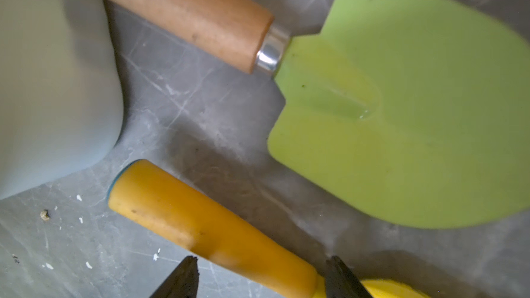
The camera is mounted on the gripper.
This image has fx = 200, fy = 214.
1. Does 4 centimeters of forward motion overshoot the wooden handle, in terms of where the gripper's fingertips end up? Reply YES or NO.
YES
2. From the camera's view, is the gripper positioned to the right of the wooden handle? Reply YES or NO.
YES
3. which way from the jaws is the yellow shovel in the image, right or left?
left
4. As the frame is displayed, does the yellow shovel sit down or up from the wooden handle?
down
